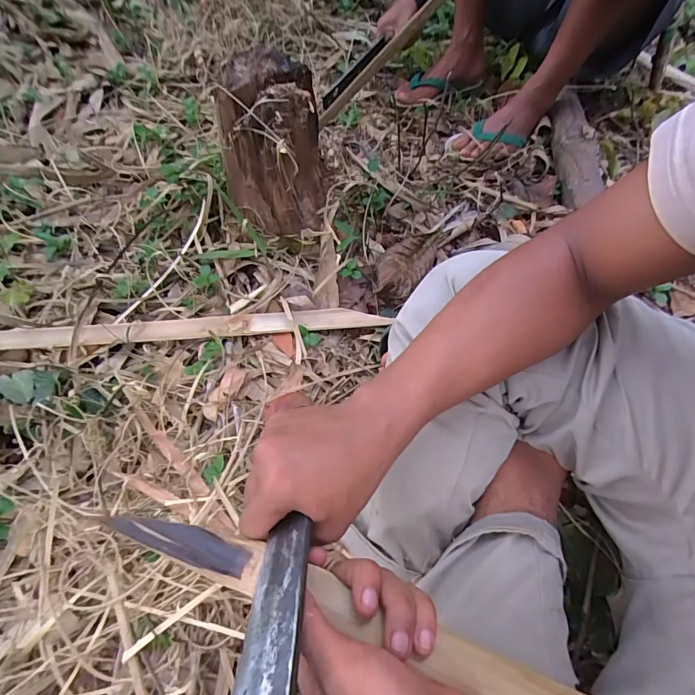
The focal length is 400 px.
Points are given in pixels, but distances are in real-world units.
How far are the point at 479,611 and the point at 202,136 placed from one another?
0.879 m

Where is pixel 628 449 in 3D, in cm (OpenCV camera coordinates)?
(22.8, 8.3, 32.7)

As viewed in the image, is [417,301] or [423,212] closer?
[417,301]

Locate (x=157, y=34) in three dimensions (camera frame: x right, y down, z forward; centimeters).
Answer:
(-45.7, -75.4, 96.5)

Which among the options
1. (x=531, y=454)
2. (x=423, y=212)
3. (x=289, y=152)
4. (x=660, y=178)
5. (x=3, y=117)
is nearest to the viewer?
(x=660, y=178)

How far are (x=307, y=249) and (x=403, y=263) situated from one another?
0.508ft

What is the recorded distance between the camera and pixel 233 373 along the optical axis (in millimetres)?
544

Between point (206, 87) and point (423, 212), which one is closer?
point (423, 212)

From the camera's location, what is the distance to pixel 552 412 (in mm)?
351

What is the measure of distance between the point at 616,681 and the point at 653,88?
1.142 metres

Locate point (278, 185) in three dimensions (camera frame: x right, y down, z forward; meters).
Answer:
(-0.099, -0.233, 0.579)

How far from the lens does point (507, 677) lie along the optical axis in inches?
8.82

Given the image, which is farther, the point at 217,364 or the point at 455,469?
the point at 217,364

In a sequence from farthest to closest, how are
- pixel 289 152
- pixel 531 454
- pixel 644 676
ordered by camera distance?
pixel 289 152 → pixel 531 454 → pixel 644 676

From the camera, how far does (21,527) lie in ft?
1.494

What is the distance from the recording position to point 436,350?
11.82 inches

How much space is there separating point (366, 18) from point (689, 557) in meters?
1.372

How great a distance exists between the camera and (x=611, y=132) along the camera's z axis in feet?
2.965

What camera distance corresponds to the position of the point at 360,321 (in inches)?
23.54

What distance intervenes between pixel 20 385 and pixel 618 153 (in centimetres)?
115.4

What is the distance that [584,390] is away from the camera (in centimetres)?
33.0

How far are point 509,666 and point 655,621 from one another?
16.5 centimetres

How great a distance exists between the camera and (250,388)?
0.554 metres
